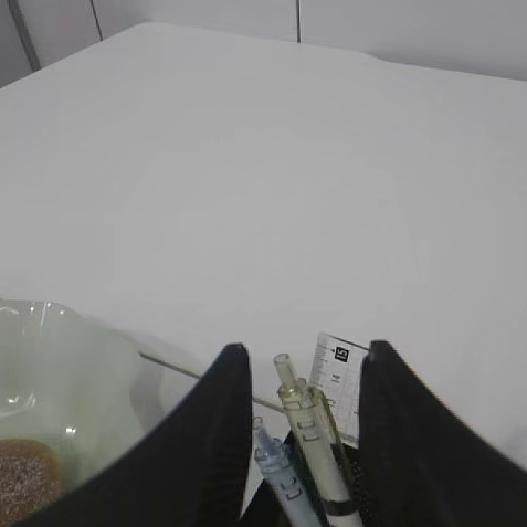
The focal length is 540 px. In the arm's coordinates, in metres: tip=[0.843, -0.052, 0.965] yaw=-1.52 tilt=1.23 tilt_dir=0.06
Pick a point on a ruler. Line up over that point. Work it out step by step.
Ruler: at (336, 367)
Going straight down, the gripper lands at: (309, 521)
Offset right in the picture ≈ 0.012 m
Offset up in the picture ≈ 0.042 m
Picture right, in the arm's axes = (cos(yaw), sin(yaw)) = (cos(-1.52), sin(-1.52)) = (0.051, -0.999)
Picture up, in the arm's axes = (-sin(yaw), cos(yaw)) = (0.999, 0.051)
Move = offset right × picture right + offset up × picture up = 0.012 × (0.051, -0.999) + 0.042 × (0.999, 0.051) = (0.043, -0.010) m
Target = tip + move = (0.843, -0.052) + (0.043, -0.010) = (0.886, -0.062) m
Distance to move = √(0.043² + (-0.010)²) = 0.044 m
Lined up already (within 0.02 m)? 0.044 ≥ 0.02, so no
